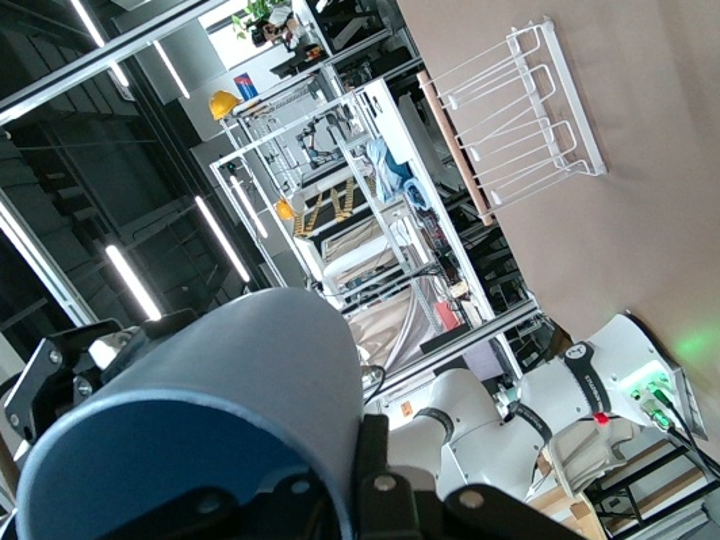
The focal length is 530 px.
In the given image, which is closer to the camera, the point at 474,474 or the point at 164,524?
the point at 164,524

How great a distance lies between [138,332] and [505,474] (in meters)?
0.682

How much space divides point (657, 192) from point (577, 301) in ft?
1.815

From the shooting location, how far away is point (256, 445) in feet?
0.625

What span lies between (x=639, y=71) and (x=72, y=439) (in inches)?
24.20

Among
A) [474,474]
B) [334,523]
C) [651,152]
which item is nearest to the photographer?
[334,523]

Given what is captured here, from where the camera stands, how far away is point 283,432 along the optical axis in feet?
0.371

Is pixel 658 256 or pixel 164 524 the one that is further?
pixel 658 256

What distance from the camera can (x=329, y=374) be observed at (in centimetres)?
14.8

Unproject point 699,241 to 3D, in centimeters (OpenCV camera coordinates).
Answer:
(40.2, -3.3, 59.3)

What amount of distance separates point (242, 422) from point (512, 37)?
0.770 meters

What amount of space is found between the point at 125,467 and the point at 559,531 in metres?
0.120

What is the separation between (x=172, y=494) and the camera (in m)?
0.168

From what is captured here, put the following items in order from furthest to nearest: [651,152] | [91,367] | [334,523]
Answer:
[651,152]
[91,367]
[334,523]

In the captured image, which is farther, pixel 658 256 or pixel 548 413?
pixel 548 413

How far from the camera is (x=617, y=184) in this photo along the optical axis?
71.3cm

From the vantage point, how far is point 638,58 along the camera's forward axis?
53.7cm

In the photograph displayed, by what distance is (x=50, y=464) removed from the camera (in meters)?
0.129

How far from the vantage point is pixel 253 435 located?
0.192 meters

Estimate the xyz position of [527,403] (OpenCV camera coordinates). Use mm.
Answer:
(277, 222, 860)

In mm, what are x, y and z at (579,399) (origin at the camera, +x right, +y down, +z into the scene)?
(360, 213, 843)

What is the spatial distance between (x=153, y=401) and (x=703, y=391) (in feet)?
2.801

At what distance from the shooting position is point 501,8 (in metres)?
0.792
